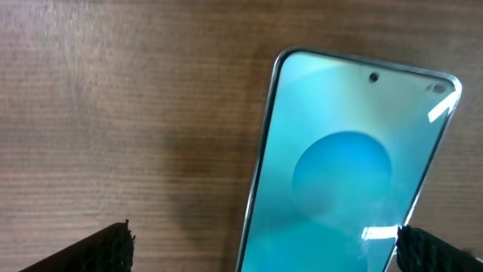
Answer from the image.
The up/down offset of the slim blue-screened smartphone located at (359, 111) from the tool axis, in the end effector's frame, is 3.5 cm up.
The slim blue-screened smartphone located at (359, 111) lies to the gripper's right.
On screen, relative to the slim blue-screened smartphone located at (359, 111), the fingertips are lower.
